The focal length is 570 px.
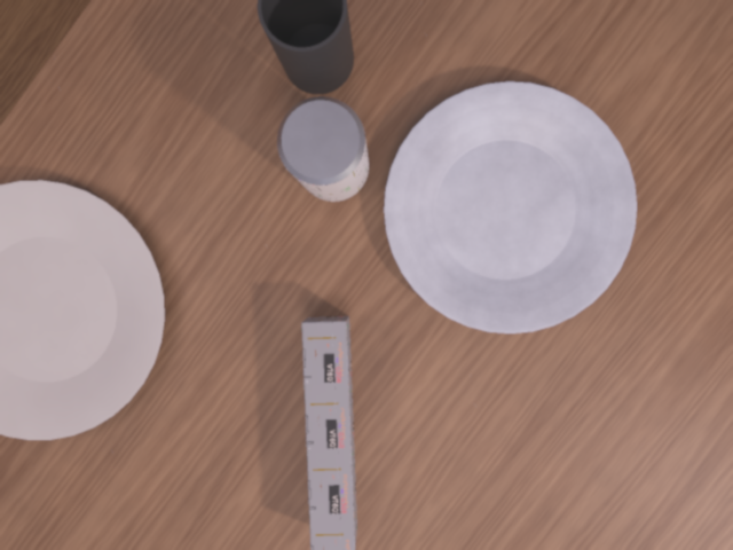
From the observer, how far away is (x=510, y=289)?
0.533 meters

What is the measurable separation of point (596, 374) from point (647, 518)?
0.147m

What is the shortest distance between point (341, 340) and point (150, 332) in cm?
18.4

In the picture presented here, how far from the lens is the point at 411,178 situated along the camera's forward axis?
526 mm

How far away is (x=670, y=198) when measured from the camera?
53.5cm

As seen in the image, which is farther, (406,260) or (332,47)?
(406,260)

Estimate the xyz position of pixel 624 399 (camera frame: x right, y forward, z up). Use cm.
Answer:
(24.5, 54.0, -11.8)

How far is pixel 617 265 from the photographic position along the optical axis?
516 mm

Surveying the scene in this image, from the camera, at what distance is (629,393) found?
540mm

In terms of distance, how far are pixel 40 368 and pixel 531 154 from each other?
20.17 inches

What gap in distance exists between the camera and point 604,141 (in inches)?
20.30

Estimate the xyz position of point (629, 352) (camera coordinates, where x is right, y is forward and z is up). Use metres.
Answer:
(0.249, 0.539, -0.073)

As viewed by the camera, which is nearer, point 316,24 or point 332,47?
point 332,47

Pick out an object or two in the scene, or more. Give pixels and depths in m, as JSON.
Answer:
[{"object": "plate", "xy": [510, 207], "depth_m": 0.535}, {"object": "can", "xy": [324, 148], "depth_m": 0.420}, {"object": "box", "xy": [330, 433], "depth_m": 0.502}]

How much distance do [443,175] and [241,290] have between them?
0.222 m

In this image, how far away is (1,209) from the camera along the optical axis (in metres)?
0.537

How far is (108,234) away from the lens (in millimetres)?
536
